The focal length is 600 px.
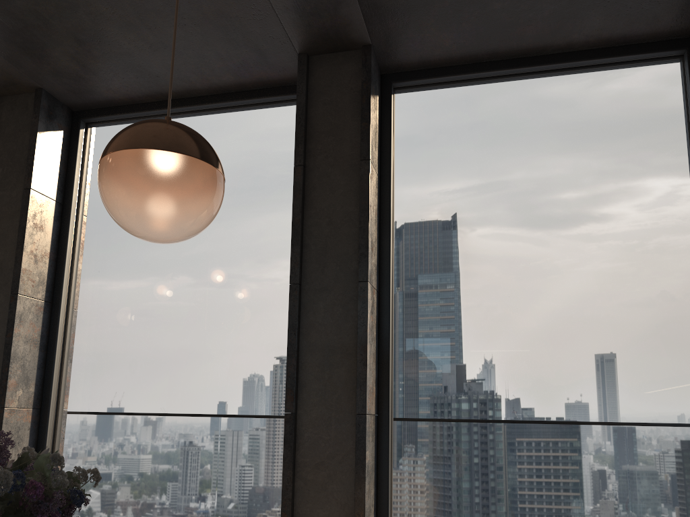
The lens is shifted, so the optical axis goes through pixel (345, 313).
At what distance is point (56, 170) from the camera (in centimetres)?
349

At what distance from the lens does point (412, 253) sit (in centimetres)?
301

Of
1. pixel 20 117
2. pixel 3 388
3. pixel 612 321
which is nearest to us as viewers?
pixel 612 321

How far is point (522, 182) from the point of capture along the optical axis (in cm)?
294

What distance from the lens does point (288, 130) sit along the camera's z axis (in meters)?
3.30

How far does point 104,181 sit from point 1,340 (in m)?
2.56

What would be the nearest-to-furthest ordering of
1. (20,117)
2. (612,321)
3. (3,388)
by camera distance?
(612,321) → (3,388) → (20,117)

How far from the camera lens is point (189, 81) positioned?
10.8 feet

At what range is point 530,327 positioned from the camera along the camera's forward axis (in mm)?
2805

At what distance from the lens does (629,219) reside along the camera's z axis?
278 centimetres

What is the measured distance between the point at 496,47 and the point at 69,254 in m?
2.61

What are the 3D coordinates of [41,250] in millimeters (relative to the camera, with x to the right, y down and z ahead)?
(-1711, -355, 3355)

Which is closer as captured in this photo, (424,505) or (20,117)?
(424,505)

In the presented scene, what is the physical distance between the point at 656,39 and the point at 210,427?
2.92 m

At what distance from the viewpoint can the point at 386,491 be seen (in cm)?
279

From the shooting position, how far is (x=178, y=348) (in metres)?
3.23

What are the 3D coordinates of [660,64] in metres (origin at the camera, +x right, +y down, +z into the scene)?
(1.52, -1.20, 2.88)

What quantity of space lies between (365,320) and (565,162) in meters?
1.26

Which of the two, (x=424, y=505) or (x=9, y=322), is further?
(x=9, y=322)

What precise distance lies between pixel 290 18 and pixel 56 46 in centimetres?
123

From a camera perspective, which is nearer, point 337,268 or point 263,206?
point 337,268

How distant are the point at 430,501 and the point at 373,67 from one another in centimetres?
213

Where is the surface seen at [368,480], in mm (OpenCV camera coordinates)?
(102, 741, 2622)
